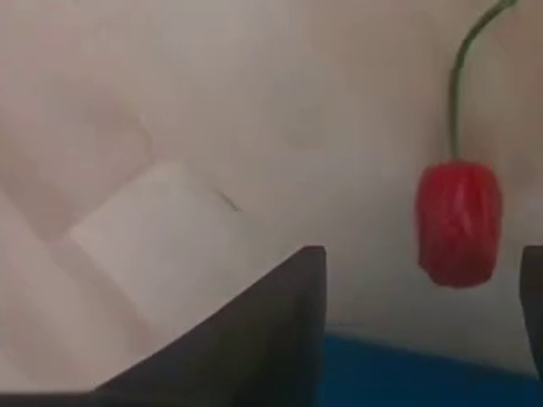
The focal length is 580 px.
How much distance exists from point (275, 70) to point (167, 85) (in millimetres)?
26

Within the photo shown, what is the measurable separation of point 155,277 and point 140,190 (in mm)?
25

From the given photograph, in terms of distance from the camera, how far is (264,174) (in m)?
0.137

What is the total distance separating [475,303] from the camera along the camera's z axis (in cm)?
13.5

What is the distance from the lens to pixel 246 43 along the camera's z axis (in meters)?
0.124

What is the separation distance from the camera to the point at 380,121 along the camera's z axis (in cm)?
12.2

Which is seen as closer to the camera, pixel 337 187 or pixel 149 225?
pixel 337 187

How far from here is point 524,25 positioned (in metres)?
0.103

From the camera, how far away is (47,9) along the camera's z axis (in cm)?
13.6

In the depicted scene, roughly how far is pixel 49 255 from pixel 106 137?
43 millimetres

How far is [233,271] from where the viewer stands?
153mm

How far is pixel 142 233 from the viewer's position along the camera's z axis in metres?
0.157

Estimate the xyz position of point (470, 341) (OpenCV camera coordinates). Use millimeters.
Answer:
(49, 34, 140)

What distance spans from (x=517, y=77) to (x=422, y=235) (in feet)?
0.121

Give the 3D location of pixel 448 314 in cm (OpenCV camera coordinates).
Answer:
(4.3, 2.7, 13.8)

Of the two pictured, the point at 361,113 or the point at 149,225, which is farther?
the point at 149,225

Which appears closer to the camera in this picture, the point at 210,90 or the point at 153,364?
the point at 153,364
